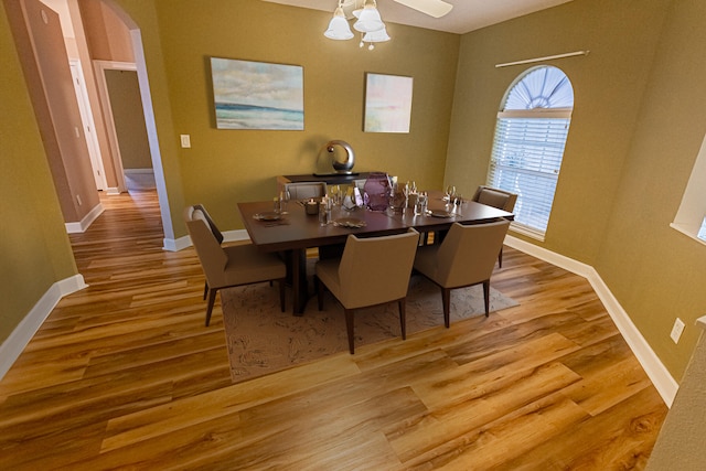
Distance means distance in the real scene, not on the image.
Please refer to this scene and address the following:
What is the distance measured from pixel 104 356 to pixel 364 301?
166 centimetres

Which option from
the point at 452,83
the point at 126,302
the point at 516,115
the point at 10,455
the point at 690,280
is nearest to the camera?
the point at 10,455

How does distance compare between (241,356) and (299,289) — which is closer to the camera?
(241,356)

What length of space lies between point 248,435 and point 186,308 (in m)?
1.37

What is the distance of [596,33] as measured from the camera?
3.07 metres

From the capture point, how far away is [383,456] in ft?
4.93

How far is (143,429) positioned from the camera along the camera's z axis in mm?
1596

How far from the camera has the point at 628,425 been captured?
1694 millimetres

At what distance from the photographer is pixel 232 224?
13.5ft

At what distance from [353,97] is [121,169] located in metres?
5.03

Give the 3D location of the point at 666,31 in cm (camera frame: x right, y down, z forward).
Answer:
(245, -159, 258)

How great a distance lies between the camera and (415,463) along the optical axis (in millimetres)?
1474

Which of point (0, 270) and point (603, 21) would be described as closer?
point (0, 270)

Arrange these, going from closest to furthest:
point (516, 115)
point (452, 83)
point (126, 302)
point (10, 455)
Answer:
point (10, 455) → point (126, 302) → point (516, 115) → point (452, 83)

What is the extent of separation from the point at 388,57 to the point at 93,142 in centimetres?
543

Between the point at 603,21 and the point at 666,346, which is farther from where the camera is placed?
the point at 603,21

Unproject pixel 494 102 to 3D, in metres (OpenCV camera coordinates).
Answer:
(1.80, -1.70, 4.20)

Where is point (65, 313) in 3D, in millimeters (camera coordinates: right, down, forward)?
(-2167, 591, 2492)

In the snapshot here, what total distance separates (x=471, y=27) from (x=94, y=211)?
585cm

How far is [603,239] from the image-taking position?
10.5ft

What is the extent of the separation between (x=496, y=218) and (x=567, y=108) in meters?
1.71

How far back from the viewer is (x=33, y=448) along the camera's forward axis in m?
1.49

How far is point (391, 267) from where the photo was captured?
2.05 metres
